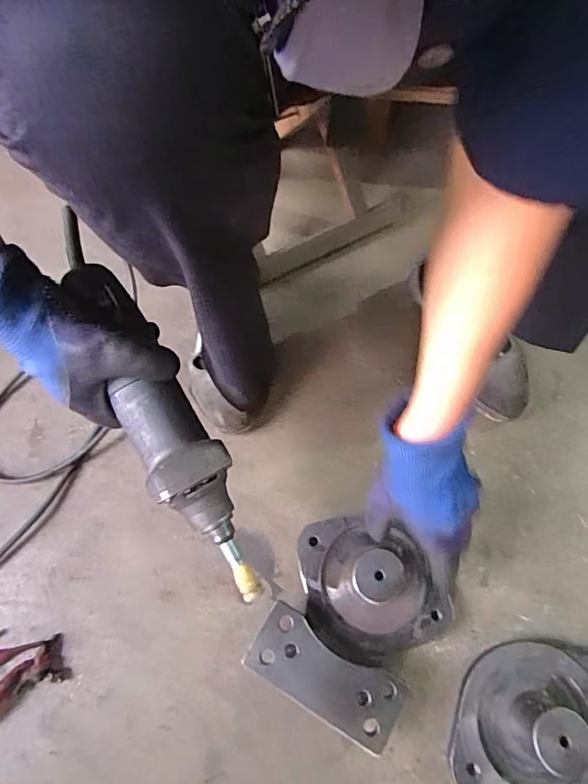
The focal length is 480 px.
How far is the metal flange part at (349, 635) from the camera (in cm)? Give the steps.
Endpoints: (405, 526), (307, 710)
Physical size ≈ 19.9 cm
Apparent size = √((405 - 307)² + (710 - 526)²) = 208 px
Depth = focal length · physical size / apparent size = 480 · 19.9 / 208 = 45.9 cm
